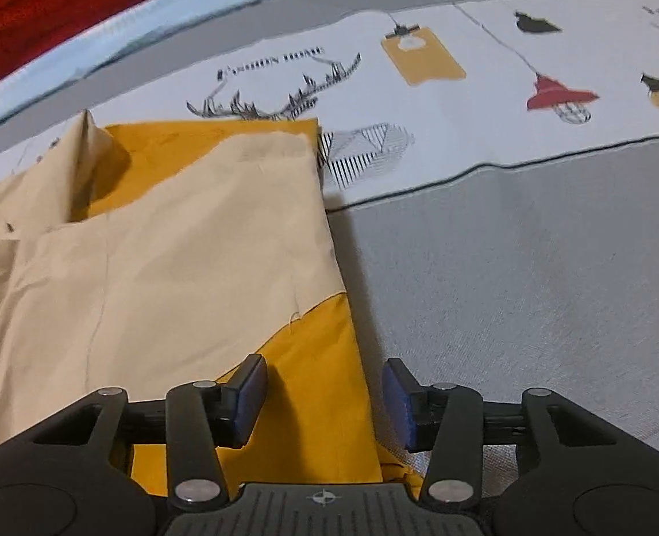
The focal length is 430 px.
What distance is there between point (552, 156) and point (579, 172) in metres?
0.02

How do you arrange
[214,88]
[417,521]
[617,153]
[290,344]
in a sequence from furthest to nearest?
[214,88]
[617,153]
[290,344]
[417,521]

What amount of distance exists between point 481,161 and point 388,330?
0.476ft

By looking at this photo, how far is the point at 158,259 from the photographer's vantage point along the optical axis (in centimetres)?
18.8

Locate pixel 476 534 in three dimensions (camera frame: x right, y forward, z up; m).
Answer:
(0.020, 0.047, -0.036)

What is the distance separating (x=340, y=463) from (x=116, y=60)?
683 mm

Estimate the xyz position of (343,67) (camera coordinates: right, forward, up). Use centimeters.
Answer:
(1.4, 39.5, 19.8)

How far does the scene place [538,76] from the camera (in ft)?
1.11

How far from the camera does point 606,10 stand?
41.3 cm

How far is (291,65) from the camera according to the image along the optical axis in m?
0.42

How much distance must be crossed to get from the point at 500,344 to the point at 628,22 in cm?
50.2

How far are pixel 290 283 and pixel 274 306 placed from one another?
0.45 inches

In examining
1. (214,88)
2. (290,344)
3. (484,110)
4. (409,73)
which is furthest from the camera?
(214,88)

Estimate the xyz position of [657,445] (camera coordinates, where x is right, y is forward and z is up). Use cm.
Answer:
(16.2, 15.3, -8.8)

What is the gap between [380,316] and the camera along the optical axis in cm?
23.0

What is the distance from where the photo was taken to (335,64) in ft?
1.32

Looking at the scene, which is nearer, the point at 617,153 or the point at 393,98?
the point at 617,153

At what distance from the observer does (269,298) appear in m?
0.17

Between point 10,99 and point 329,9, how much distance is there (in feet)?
1.91

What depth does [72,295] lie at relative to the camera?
0.619 ft

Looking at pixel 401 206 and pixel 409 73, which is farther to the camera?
pixel 409 73

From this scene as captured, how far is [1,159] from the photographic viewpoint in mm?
474

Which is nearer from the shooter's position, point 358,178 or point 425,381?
point 425,381
